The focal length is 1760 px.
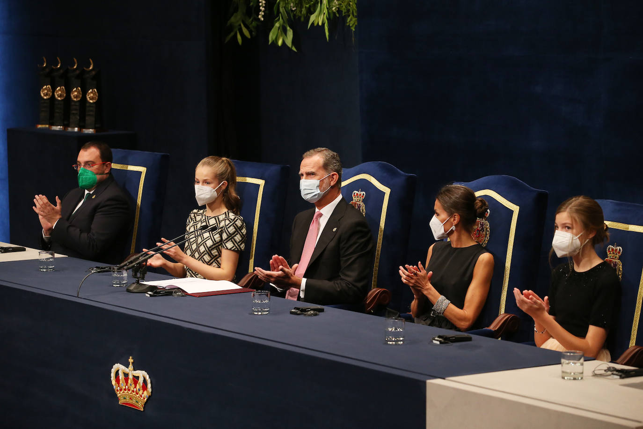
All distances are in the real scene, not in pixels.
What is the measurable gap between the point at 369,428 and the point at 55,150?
7200 millimetres

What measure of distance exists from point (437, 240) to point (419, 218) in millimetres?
1697

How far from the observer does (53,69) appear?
11703 millimetres

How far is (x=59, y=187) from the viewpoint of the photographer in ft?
36.4

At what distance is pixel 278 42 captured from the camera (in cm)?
1204

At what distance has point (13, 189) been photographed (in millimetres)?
11703

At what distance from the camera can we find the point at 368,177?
732 cm

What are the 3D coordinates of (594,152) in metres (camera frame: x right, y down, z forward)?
(1.09, -0.25, 7.03)

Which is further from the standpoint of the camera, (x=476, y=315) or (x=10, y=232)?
(x=10, y=232)

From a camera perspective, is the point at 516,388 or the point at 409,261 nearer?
the point at 516,388

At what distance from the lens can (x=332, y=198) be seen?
7.04m

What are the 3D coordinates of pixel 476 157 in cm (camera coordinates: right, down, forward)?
(69, -26, 786)

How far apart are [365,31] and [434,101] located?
0.70 meters

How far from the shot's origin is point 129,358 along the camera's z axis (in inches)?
212

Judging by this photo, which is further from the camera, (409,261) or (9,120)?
(9,120)

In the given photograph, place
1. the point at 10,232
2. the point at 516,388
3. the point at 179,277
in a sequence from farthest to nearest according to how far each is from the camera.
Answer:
the point at 10,232
the point at 179,277
the point at 516,388

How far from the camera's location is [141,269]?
6332 millimetres

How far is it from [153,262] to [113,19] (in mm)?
5326

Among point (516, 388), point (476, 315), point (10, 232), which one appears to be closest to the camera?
point (516, 388)

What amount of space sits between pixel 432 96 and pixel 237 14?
414cm

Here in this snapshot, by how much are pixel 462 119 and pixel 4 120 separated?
5.00 metres

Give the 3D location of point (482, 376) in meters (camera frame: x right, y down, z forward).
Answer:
(0.38, 0.38, 4.11)

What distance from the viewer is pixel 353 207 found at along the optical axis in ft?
23.0
